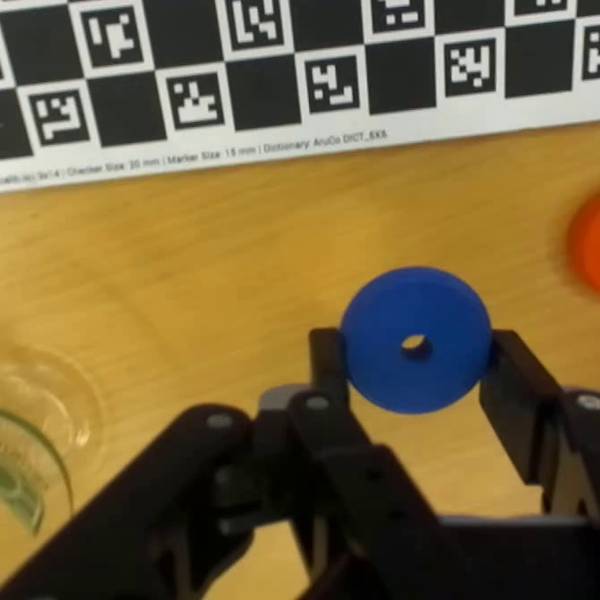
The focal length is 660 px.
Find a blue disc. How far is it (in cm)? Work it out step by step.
Pixel: (387, 342)
Opposite edges: (409, 268), (425, 414)
Span in pixels = √((425 − 409)² + (414 − 268)²) = 147 px
True span ≈ 4.0 cm
Depth = focal length × true span / span in pixels = 660 × 4.0 / 147 = 18.0 cm
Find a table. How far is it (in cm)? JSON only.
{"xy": [169, 252], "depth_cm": 21.3}
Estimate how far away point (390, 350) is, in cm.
17.2
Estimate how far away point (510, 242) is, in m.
0.214
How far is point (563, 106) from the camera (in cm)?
19.4
